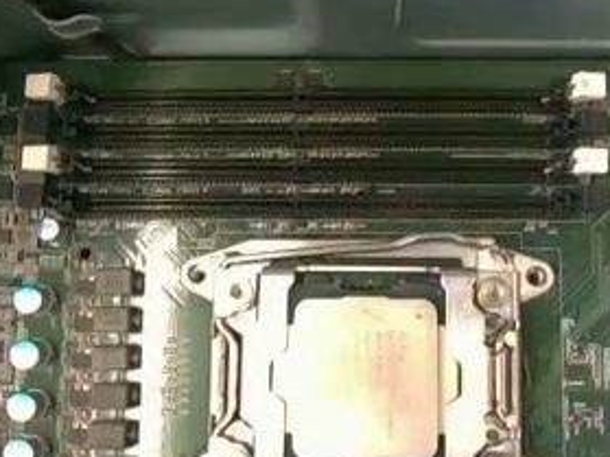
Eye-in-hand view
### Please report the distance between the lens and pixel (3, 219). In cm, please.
25.1

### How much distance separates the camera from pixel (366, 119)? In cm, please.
24.6

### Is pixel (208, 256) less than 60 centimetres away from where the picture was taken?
Yes.

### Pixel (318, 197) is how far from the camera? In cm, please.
24.1

